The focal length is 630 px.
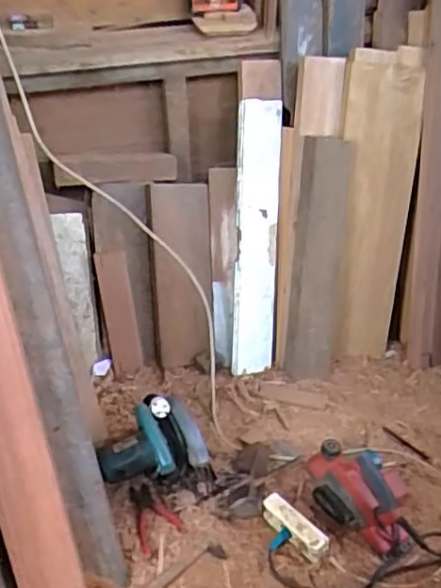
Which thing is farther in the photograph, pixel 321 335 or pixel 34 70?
pixel 321 335

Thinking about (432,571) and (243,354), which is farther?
(243,354)

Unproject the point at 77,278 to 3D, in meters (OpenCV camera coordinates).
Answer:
(-0.363, -0.039, 1.612)

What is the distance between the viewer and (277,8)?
5.167 feet

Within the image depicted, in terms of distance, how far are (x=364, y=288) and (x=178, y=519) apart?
0.780 metres

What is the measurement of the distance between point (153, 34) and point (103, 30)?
0.133 m

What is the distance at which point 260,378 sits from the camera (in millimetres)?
1628

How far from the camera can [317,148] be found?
1.488 metres

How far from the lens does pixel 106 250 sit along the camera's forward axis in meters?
1.614

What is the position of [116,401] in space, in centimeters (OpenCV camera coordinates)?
(-26.2, 27.2, 158.3)

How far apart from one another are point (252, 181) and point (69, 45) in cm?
54.3

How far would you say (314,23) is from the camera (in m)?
1.610

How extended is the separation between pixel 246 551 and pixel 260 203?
0.837m

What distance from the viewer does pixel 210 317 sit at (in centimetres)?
164.8

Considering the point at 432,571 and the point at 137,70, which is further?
the point at 137,70

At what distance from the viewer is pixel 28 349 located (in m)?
1.068

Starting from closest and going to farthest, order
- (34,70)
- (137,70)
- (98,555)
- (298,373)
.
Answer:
(98,555)
(34,70)
(137,70)
(298,373)

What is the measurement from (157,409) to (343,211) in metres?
0.645

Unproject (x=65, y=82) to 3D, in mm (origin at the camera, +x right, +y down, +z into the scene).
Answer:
(-338, -461, 1402)

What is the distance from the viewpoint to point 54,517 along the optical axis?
107.3 centimetres

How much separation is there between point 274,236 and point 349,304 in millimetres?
283

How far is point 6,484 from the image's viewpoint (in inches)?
40.87

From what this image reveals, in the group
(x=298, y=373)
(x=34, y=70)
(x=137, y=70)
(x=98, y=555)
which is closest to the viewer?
(x=98, y=555)
